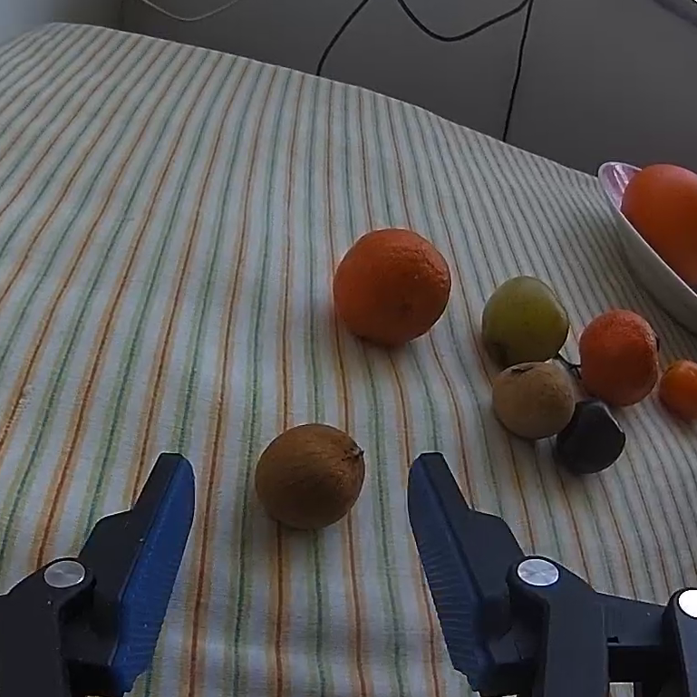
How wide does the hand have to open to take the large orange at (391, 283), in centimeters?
Best guess: 3.8 cm.
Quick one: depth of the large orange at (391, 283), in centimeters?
Looks like 17.6 cm.
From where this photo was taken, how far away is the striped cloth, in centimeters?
I'd say 17.3 cm.
